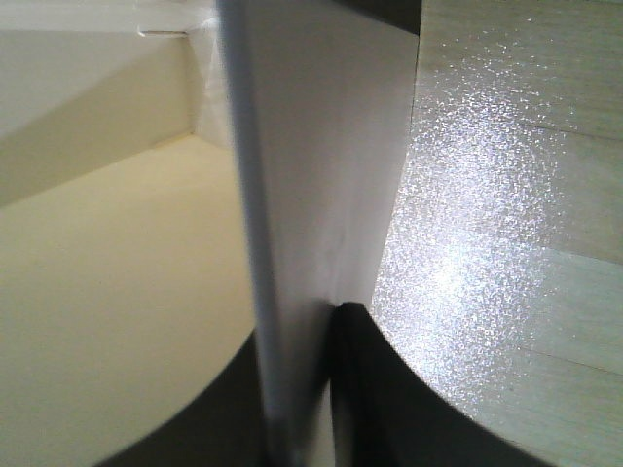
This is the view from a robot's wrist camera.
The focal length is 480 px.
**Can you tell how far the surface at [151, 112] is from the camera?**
~47.0cm.

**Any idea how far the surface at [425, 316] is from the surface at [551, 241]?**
~16.3cm.

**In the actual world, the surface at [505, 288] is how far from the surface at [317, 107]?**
~55.0cm.

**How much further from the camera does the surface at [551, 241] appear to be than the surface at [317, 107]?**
~46.6cm.

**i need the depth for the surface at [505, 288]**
~57.1cm.

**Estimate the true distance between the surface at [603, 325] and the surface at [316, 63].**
~59.8cm.

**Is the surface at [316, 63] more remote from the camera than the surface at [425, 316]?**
Nope.

